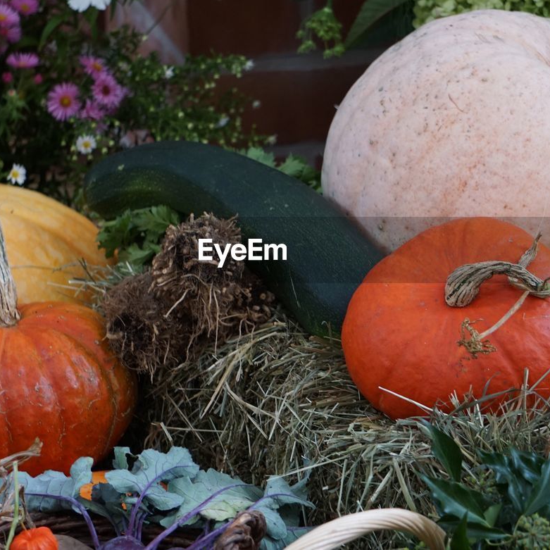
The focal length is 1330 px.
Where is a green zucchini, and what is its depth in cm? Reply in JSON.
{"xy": [257, 217], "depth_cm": 126.2}
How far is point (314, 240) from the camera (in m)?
1.26
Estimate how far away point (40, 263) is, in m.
1.38
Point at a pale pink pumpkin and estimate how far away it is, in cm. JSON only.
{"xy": [495, 132], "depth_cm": 124.4}
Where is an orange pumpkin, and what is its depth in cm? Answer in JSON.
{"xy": [8, 379], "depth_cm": 117.5}
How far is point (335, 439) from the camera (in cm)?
111.1
